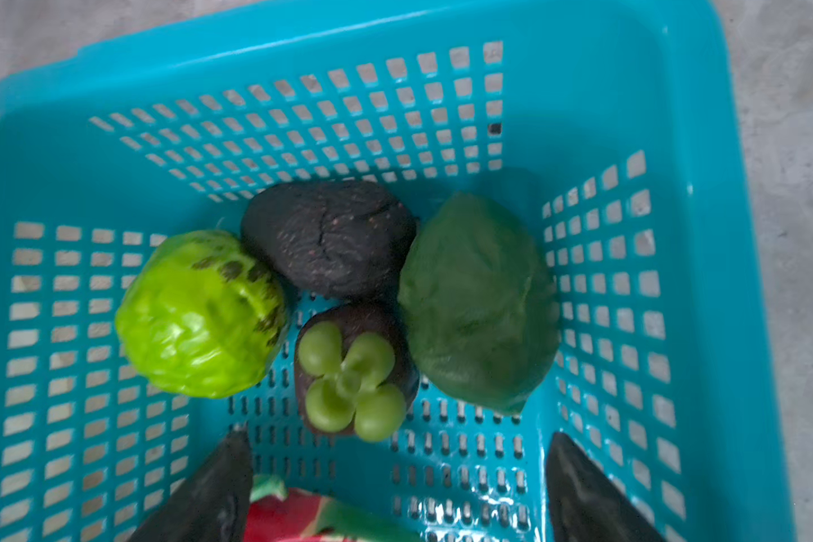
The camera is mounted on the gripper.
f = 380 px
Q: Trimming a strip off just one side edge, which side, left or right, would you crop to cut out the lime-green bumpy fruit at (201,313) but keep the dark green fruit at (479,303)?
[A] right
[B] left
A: B
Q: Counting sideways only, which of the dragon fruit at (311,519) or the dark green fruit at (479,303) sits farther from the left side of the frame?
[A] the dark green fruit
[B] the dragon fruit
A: A
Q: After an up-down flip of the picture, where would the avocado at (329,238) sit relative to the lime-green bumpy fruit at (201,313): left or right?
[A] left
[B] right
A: B
